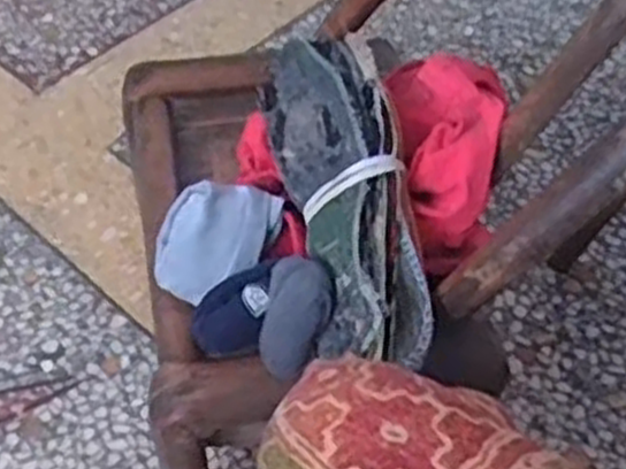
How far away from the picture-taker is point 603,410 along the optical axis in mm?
983

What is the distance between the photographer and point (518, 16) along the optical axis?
1377 millimetres

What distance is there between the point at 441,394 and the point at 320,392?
0.191ft

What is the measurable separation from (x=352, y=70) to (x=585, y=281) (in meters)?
0.536

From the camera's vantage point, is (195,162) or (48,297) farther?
(48,297)

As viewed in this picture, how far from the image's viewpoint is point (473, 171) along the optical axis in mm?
676

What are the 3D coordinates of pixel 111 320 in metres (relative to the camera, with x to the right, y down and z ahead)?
(-0.227, 0.096, 1.035)

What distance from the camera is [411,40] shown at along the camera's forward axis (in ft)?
4.392

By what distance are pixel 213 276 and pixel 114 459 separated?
0.334m

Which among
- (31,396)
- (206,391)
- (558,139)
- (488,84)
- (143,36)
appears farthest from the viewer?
(143,36)

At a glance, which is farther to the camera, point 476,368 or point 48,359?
point 48,359

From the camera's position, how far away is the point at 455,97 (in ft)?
2.284

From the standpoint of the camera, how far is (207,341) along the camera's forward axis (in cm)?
66.5

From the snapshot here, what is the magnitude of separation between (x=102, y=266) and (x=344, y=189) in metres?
0.516

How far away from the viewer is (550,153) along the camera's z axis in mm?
1207

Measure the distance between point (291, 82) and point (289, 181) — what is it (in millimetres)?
76

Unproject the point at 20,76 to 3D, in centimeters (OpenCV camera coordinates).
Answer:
(-40.8, -22.0, 127.9)

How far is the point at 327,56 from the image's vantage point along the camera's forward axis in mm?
682

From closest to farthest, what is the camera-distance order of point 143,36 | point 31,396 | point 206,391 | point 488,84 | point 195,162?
point 206,391 → point 488,84 → point 195,162 → point 31,396 → point 143,36

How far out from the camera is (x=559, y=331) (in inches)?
41.08

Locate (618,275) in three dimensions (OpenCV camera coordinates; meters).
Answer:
(0.362, 0.048, 1.089)

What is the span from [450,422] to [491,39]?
1.015 meters
